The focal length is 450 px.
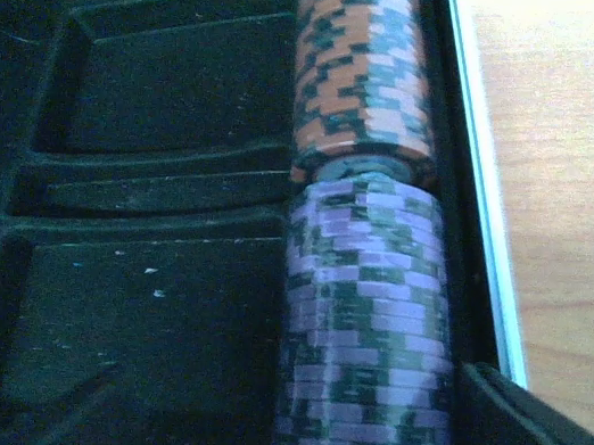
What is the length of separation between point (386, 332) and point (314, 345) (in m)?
0.014

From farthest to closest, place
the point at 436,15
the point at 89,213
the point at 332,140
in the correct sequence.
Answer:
1. the point at 89,213
2. the point at 436,15
3. the point at 332,140

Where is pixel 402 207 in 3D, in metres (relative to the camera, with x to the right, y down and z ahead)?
(0.022, -0.003, 0.092)

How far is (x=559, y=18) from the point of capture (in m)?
0.162

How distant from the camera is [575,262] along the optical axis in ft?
0.422

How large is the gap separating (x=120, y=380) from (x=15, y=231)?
90 mm

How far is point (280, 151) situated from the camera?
146 mm

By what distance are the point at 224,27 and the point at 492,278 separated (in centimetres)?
14.0

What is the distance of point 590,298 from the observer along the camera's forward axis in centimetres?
12.4

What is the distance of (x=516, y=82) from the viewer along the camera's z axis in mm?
155

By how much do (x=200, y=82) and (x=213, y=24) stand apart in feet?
0.094

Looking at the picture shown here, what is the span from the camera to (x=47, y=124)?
0.532ft

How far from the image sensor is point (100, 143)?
16.4cm

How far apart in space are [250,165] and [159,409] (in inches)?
3.13

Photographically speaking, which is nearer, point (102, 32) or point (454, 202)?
point (454, 202)

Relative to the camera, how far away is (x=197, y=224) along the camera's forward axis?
14.3 centimetres

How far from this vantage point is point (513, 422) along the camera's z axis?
0.216 feet

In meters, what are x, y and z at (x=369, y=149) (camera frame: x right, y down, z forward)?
(0.016, -0.016, 0.100)

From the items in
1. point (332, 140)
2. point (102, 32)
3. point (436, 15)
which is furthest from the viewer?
point (102, 32)

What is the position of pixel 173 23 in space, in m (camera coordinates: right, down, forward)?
(-0.050, -0.081, 0.181)

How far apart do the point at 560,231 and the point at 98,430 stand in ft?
0.429

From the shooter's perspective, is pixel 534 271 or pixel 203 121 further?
pixel 203 121

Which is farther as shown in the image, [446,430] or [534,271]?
[534,271]
